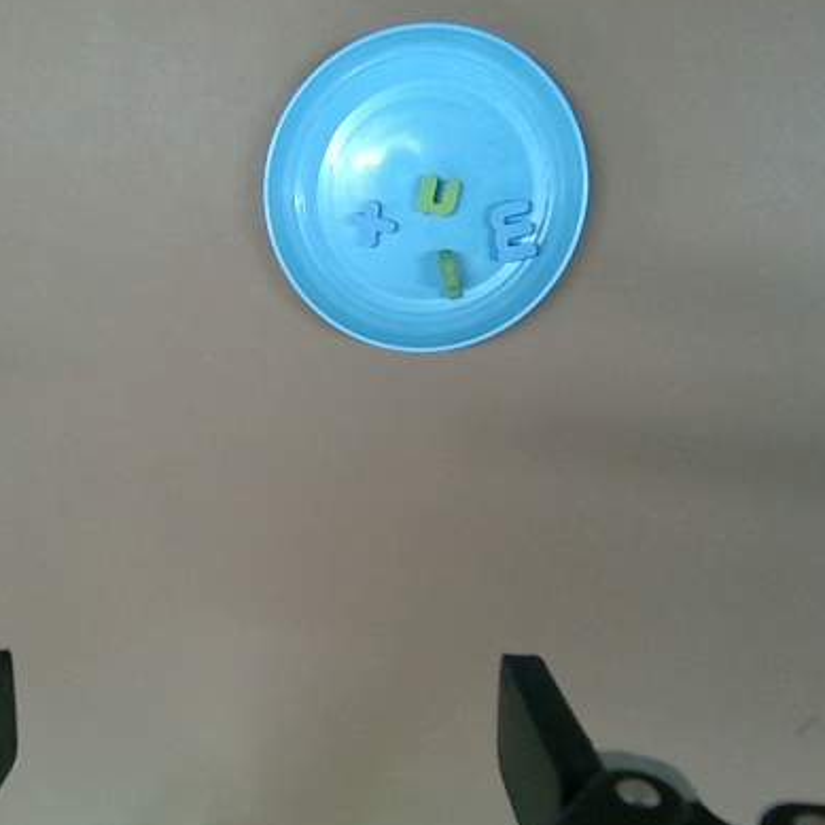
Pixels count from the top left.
How far must the end effector travel sideways and vertically to aim directly at the blue plate seen at (429, 187) in inches?
3.4 right / 6.3 up
What is the depth gap between the gripper fingertips and the blue plate seen at (429, 187), along the approach direction only in inches?
14.7
